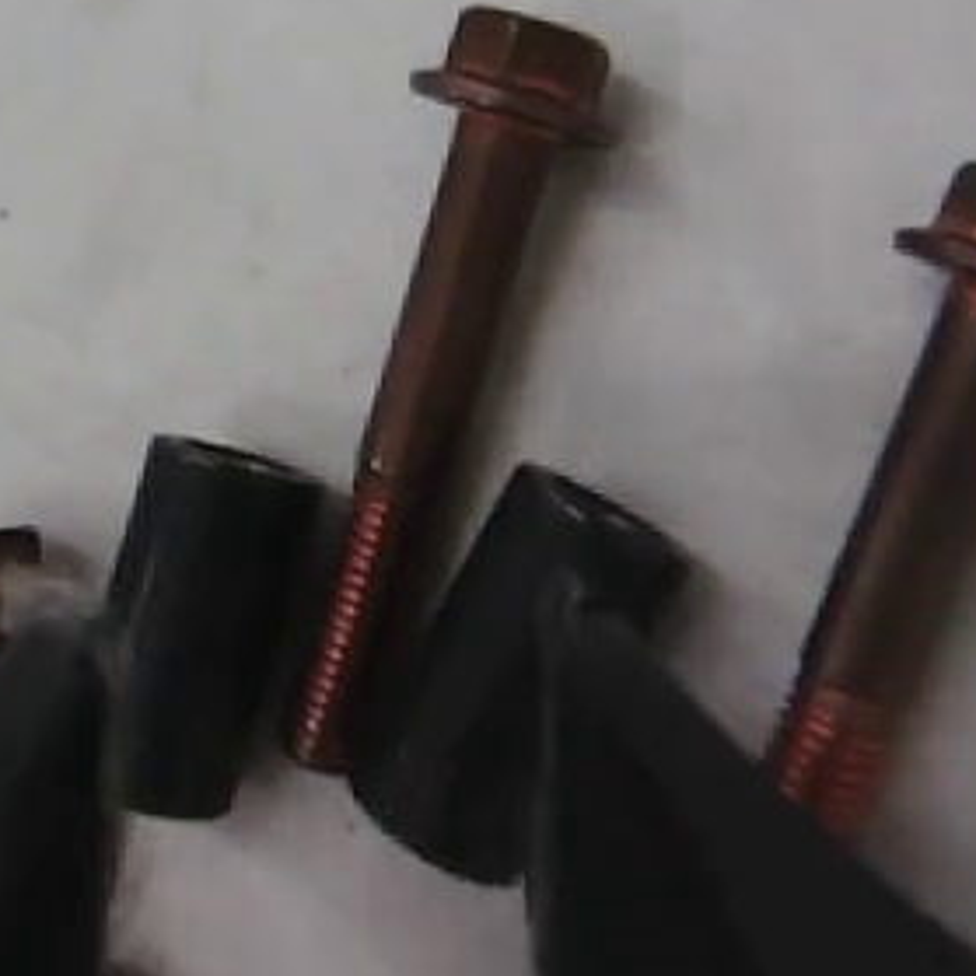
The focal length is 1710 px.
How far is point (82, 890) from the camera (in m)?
0.116
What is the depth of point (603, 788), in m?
0.102
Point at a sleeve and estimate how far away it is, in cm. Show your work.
Position in the image: (211, 624)
Edge pixels: (141, 813), (247, 454)
Size in the image = sqrt((247 - 141)**2 + (813 - 454)**2) = 374 px
True size ~ 3.5 cm
Distance from the camera = focal length * true size / size in the image = 1710 * 3.5 / 374 = 16.0 cm
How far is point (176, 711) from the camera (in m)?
0.162
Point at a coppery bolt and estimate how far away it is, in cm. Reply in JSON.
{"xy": [446, 386], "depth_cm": 16.3}
